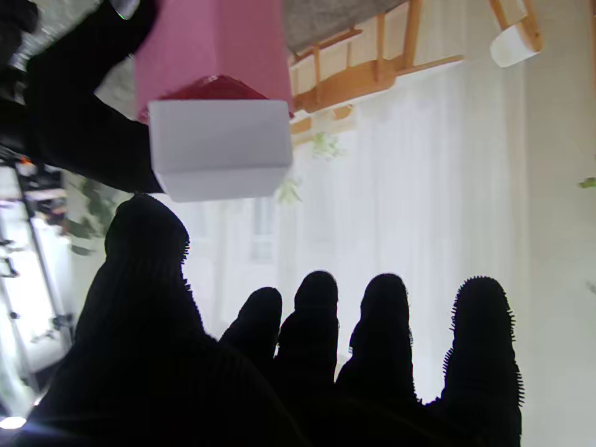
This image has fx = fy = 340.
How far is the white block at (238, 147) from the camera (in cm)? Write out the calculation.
Actual span: about 6.1 cm
Endpoints: (151, 152), (291, 144)
Span in the image = sqrt((291 - 151)^2 + (152 - 144)^2) = 140 px
Distance = focal length * actual span / span in the image = 340 * 6.1 / 140 = 14.8 cm
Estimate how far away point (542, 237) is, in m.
0.37
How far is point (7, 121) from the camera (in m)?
0.18
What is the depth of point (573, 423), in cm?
36.2
